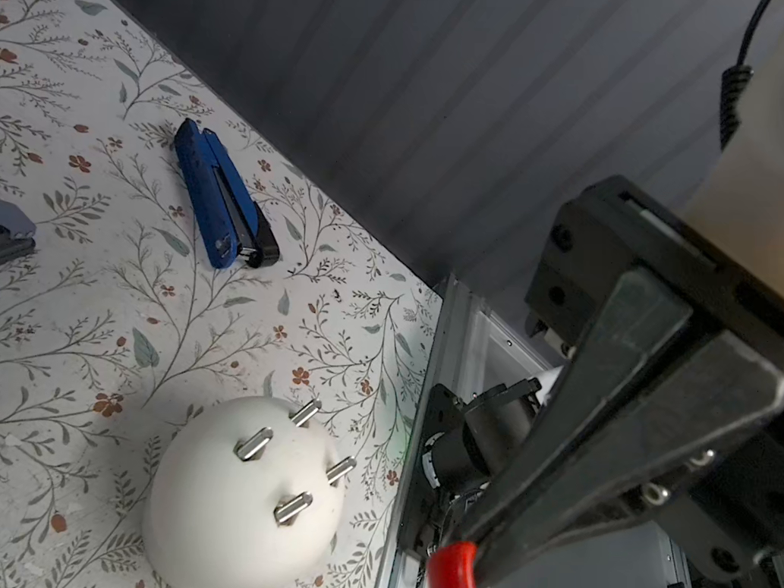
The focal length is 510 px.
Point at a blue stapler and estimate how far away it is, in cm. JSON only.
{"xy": [237, 234], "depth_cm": 48.5}
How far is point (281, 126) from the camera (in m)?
0.679
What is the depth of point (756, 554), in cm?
13.9
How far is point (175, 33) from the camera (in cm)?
62.8
